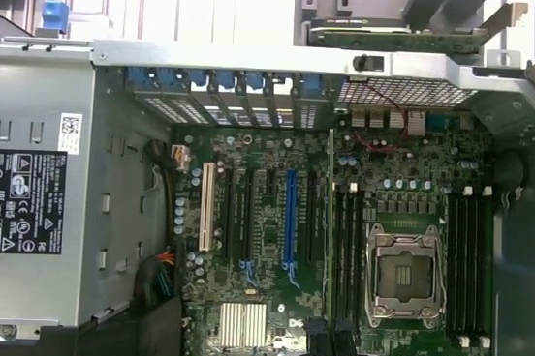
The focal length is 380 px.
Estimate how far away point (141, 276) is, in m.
0.31
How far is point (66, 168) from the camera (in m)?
0.24
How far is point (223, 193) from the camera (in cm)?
38.0
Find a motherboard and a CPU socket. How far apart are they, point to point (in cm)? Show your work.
Motherboard: at (359, 221), depth: about 38.3 cm
CPU socket: at (403, 262), depth: about 38.0 cm
Gap across the image: about 6.1 cm
Depth gap = 38.3 - 38.0 = 0.3 cm
Distance = sqrt(gap across the image^2 + depth gap^2) = sqrt(6.1^2 + 0.3^2) = 6.1 cm
